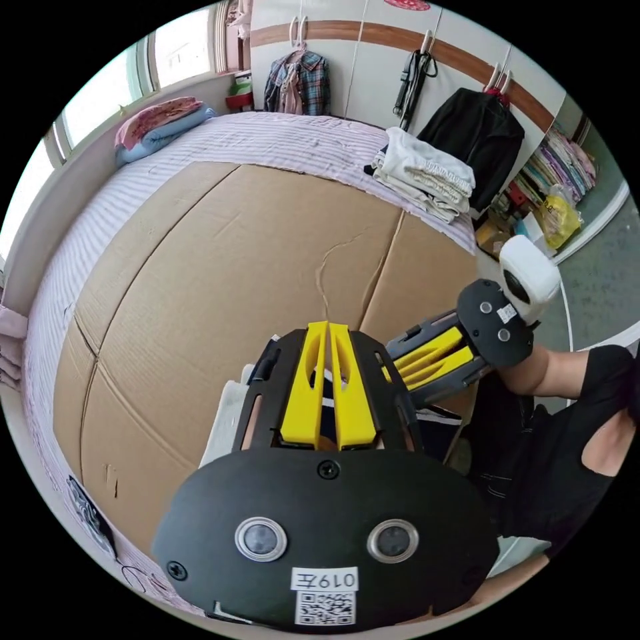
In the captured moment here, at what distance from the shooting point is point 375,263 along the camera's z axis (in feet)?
1.220

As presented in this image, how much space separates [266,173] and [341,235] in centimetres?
34.3

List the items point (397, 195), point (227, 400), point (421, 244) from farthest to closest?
point (397, 195) → point (421, 244) → point (227, 400)

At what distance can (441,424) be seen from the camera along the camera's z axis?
252 mm

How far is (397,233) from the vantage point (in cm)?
40.5

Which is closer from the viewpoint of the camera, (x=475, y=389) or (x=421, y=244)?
(x=475, y=389)

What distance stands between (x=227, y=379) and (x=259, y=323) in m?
0.111

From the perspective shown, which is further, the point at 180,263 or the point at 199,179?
the point at 199,179

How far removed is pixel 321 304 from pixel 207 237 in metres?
0.319

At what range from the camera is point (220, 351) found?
0.967 feet

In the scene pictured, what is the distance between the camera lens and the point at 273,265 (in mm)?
351

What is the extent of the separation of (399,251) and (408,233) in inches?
2.96

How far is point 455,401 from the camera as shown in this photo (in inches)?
11.61

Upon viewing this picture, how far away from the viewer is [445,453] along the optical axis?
0.246 metres

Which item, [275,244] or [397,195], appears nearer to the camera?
[275,244]

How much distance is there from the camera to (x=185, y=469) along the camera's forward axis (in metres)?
0.221

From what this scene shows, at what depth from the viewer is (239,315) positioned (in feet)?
1.040

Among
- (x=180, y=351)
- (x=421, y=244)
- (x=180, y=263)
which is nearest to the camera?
(x=180, y=351)

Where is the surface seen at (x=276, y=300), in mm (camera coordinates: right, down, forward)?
(-84, -43, 330)

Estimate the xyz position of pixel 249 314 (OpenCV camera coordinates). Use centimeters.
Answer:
(-13.1, -1.8, 31.9)

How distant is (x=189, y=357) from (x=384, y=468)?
354mm

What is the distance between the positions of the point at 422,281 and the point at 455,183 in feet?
1.219

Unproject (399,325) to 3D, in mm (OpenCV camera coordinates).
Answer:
(143, 3, 336)
